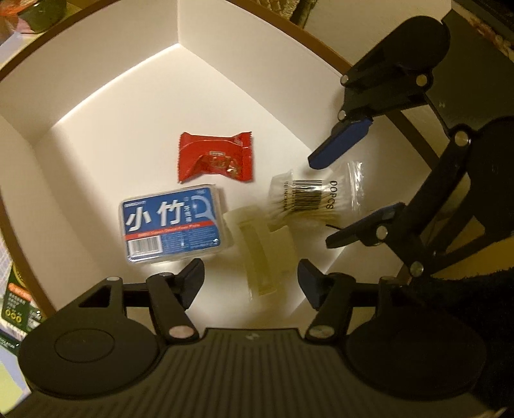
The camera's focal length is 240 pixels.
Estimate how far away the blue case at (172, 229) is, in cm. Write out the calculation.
True size ≈ 5.3 cm
Endpoints: (166, 192), (177, 259)
Size in pixels = sqrt((177 - 166)^2 + (259 - 192)^2) = 68 px
Distance from the camera = focal length * true size / size in pixels = 240 * 5.3 / 68 = 18.7 cm
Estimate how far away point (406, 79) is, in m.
0.098
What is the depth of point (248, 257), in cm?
18.6
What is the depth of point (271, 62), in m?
0.199
